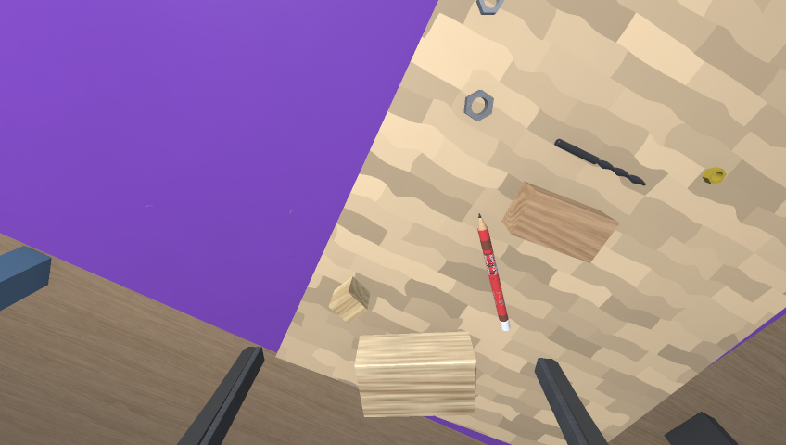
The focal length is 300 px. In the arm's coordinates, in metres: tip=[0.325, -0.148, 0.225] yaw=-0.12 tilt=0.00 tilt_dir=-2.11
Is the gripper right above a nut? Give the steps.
Nut: at (486, 109)
Going straight down, the gripper lands at: (402, 210)
Gap right in the picture ~ 0.051 m
Gap up in the picture ~ 0.073 m
Picture right, in the arm's axes = (cos(yaw), sin(yaw)) = (cos(-0.12), sin(-0.12)) = (0.993, -0.120)
Picture up, in the arm's axes = (-sin(yaw), cos(yaw)) = (0.120, 0.993)
Move = gap right * picture right + gap up * picture up = 0.051 * (0.993, -0.120) + 0.073 * (0.120, 0.993) = (0.059, 0.066) m
Goal = tip + move = (0.325, -0.148) + (0.059, 0.066) = (0.384, -0.082) m
Length of the move = sqrt(0.059**2 + 0.066**2) = 0.089 m
Lined up (within 0.02 m)? 0.089 >= 0.02, so no
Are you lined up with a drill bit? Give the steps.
Drill bit: at (596, 160)
Going straight down, the gripper lands at: (402, 210)
Gap right in the picture ~ 0.128 m
Gap up in the picture ~ 0.042 m
Picture right, in the arm's axes = (cos(yaw), sin(yaw)) = (cos(-0.12), sin(-0.12)) = (0.993, -0.120)
Picture up, in the arm's axes = (-sin(yaw), cos(yaw)) = (0.120, 0.993)
Move = gap right * picture right + gap up * picture up = 0.128 * (0.993, -0.120) + 0.042 * (0.120, 0.993) = (0.132, 0.026) m
Goal = tip + move = (0.325, -0.148) + (0.132, 0.026) = (0.457, -0.122) m
Length of the move = sqrt(0.132**2 + 0.026**2) = 0.135 m
Lined up (within 0.02 m)? 0.135 >= 0.02, so no
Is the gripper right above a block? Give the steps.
Block: at (558, 222)
Going straight down, the gripper lands at: (402, 210)
Gap right in the picture ~ 0.104 m
Gap up in the picture ~ 0.004 m
Picture right, in the arm's axes = (cos(yaw), sin(yaw)) = (cos(-0.12), sin(-0.12)) = (0.993, -0.120)
Picture up, in the arm's axes = (-sin(yaw), cos(yaw)) = (0.120, 0.993)
Move = gap right * picture right + gap up * picture up = 0.104 * (0.993, -0.120) + 0.004 * (0.120, 0.993) = (0.104, -0.009) m
Goal = tip + move = (0.325, -0.148) + (0.104, -0.009) = (0.429, -0.157) m
Length of the move = sqrt(0.104**2 + (-0.009)**2) = 0.104 m
Lined up (within 0.02 m)? 0.104 >= 0.02, so no
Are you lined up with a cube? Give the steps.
Cube: at (349, 299)
Going straight down, the gripper lands at: (402, 210)
Gap right in the picture ~ -0.038 m
Gap up in the picture ~ -0.067 m
Picture right, in the arm's axes = (cos(yaw), sin(yaw)) = (cos(-0.12), sin(-0.12)) = (0.993, -0.120)
Picture up, in the arm's axes = (-sin(yaw), cos(yaw)) = (0.120, 0.993)
Move = gap right * picture right + gap up * picture up = -0.038 * (0.993, -0.120) + (-0.067) * (0.120, 0.993) = (-0.046, -0.062) m
Goal = tip + move = (0.325, -0.148) + (-0.046, -0.062) = (0.279, -0.210) m
Length of the move = sqrt((-0.046)**2 + (-0.062)**2) = 0.077 m
Lined up (within 0.02 m)? 0.077 >= 0.02, so no
